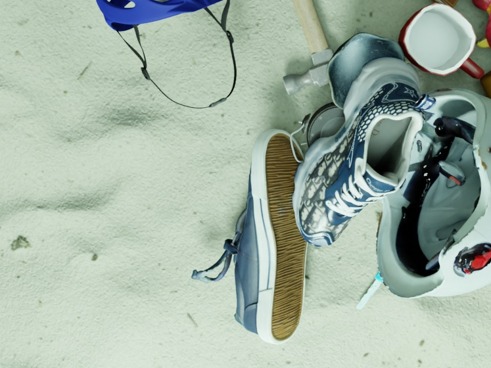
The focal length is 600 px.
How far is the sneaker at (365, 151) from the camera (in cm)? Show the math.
Opposite edges: (416, 71), (306, 240)
Real span across the line of sight ≈ 24.7 cm
Apparent span = √((416 - 306)² + (240 - 71)²) = 202 px
Distance = focal length × real span / apparent span = 600 × 24.7 / 202 = 73.4 cm
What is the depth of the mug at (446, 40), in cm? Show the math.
Opposite edges: (398, 41), (476, 41)
Real span across the line of sight ≈ 10.1 cm
Apparent span = 476 - 398 = 78 px
Distance = focal length × real span / apparent span = 600 × 10.1 / 78 = 77.7 cm
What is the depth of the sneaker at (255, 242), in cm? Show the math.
Opposite edges: (267, 130), (278, 343)
Real span across the line of sight ≈ 29.6 cm
Apparent span = √((278 - 267)² + (343 - 130)²) = 213 px
Distance = focal length × real span / apparent span = 600 × 29.6 / 213 = 83.4 cm
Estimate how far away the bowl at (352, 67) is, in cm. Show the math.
Opposite edges: (331, 96), (399, 45)
Real span across the line of sight ≈ 11.0 cm
Apparent span = √((399 - 331)² + (96 - 45)²) = 85 px
Distance = focal length × real span / apparent span = 600 × 11.0 / 85 = 77.6 cm
